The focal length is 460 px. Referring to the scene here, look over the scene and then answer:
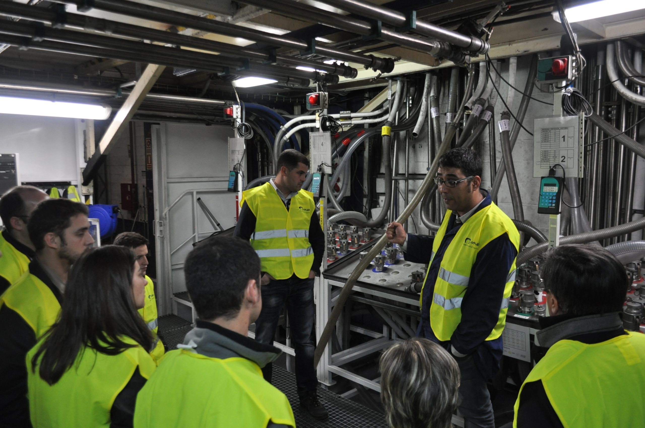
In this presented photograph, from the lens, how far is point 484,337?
2053 mm

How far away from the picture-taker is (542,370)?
1149 mm

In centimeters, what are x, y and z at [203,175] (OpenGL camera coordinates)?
(-153, 50, -591)

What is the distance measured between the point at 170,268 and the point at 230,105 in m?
2.18

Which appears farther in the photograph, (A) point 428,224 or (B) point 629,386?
(A) point 428,224

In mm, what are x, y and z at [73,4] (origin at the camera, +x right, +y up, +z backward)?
(-968, 816, -1782)

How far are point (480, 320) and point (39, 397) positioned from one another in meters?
1.68

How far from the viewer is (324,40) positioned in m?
3.21

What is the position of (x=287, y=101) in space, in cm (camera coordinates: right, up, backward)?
(-46, 146, -595)

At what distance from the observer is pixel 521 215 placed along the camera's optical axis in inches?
133

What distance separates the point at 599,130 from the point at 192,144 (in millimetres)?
4401

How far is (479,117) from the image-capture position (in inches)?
142

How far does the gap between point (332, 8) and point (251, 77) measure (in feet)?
3.81

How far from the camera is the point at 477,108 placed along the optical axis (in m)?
3.54

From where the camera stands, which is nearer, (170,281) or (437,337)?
(437,337)

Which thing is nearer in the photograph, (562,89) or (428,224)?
(562,89)

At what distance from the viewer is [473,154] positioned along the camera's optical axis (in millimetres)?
2250

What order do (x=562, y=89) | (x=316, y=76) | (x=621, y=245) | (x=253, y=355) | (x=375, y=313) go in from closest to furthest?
(x=253, y=355) < (x=562, y=89) < (x=621, y=245) < (x=316, y=76) < (x=375, y=313)

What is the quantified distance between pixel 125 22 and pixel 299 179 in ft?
5.07

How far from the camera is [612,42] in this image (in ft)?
10.0

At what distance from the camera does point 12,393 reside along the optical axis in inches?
63.7

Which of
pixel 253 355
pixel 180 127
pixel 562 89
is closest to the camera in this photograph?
pixel 253 355

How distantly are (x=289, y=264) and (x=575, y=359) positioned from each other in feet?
6.67
